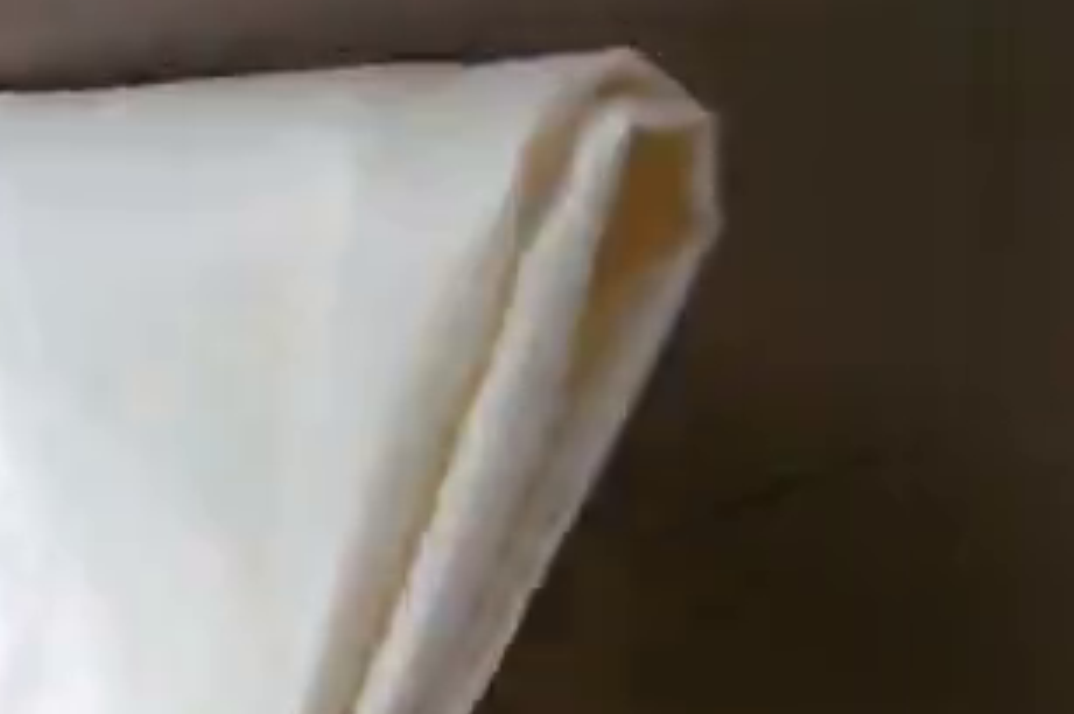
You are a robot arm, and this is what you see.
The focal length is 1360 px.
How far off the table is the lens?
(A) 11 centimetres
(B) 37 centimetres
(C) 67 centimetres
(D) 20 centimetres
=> D
